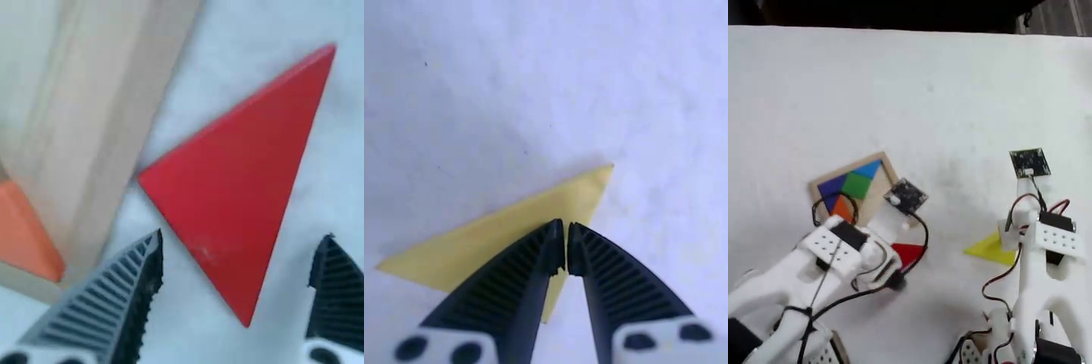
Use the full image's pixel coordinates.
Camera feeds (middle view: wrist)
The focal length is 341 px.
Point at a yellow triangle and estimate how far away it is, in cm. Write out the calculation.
Pixel: (484, 243)
Endpoints: (408, 279), (604, 189)
Size in the image = sqrt((604 - 408)^2 + (279 - 189)^2) = 216 px
Physical size ≈ 8.6 cm
Depth = focal length * physical size / size in the image = 341 * 8.6 / 216 = 13.6 cm
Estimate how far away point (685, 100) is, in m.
0.133
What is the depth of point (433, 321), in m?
0.082
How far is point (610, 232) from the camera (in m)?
0.141
